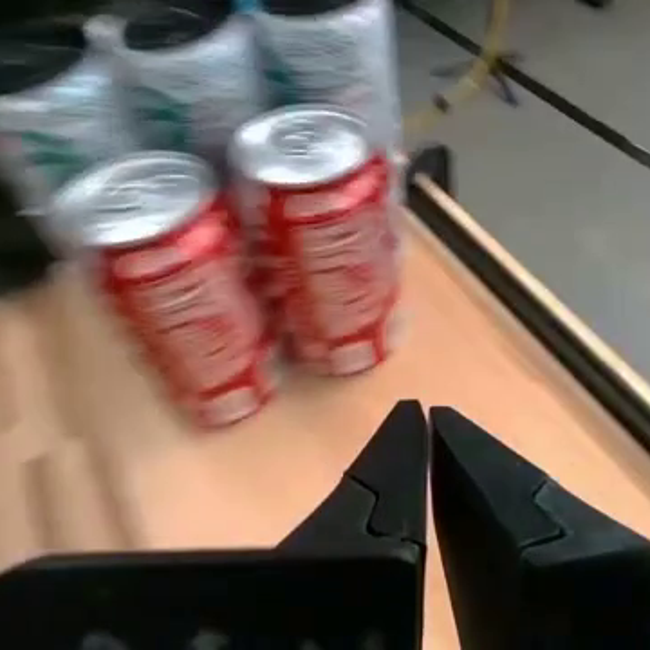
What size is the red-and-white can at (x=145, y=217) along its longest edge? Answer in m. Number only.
0.122

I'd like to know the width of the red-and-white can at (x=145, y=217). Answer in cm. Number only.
5.1

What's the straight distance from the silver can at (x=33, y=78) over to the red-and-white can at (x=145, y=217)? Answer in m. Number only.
0.065

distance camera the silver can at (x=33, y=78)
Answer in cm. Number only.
20.6

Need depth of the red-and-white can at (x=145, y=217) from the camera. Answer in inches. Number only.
8.0

